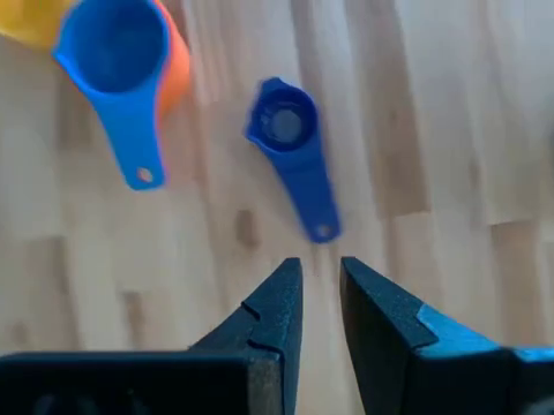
Prompt: How far is the small purple cup @ (284, 121) from me, looking through this camera?
Response: The depth is 30.2 centimeters.

Prompt: What depth does the camera see the point at (451, 96) at?
Response: I'd say 30.0 centimeters.

Prompt: How much depth separates the point at (167, 27) from the point at (186, 134)?
Response: Close to 6.0 centimeters.

Prompt: depth from camera for the point at (197, 134)
Response: About 31.5 centimeters.

Prompt: Estimate the real-world distance between the point at (519, 141) and the small purple cup @ (284, 121).
Response: Close to 19.2 centimeters.

Prompt: If I'm looking through this camera, how far away is the point at (141, 231)?
Response: Roughly 31.9 centimeters from the viewpoint.

